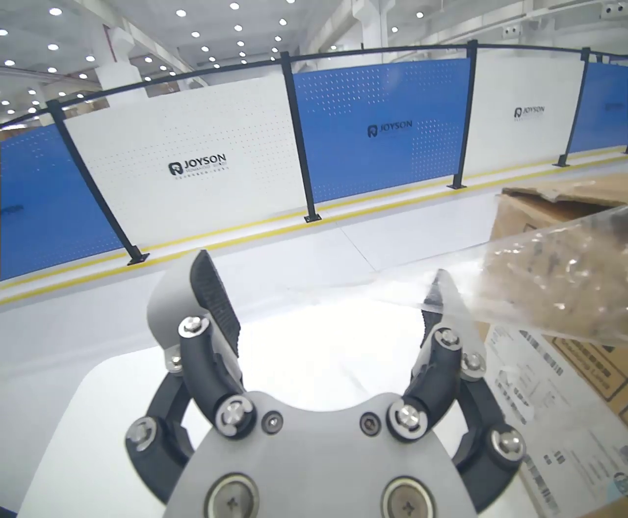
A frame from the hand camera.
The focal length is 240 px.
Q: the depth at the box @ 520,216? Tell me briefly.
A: 0.4 feet.
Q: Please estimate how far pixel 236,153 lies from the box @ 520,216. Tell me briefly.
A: Just about 6.2 feet.
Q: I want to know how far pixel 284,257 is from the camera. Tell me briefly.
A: Roughly 5.3 feet.
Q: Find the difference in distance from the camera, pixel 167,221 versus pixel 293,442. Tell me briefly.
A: About 5.8 feet further away.
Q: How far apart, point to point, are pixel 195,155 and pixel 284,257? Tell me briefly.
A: 3.1 feet or so.
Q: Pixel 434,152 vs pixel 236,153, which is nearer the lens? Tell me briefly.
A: Pixel 236,153 is in front.
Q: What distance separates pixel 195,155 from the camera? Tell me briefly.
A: Around 5.3 feet.
